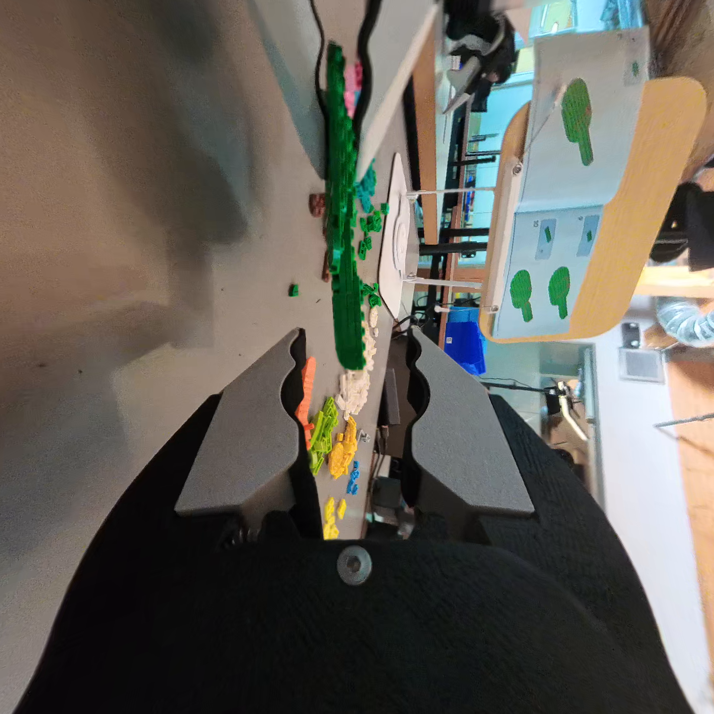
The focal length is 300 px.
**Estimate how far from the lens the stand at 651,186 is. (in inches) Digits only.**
15.8

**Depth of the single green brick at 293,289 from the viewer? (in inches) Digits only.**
8.1

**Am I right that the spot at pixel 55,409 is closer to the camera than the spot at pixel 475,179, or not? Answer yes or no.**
yes

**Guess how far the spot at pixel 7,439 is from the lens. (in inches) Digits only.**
3.2

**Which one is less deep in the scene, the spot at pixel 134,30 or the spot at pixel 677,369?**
spot at pixel 134,30

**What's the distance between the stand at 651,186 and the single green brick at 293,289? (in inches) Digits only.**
20.2

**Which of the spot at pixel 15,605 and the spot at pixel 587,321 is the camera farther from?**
spot at pixel 587,321

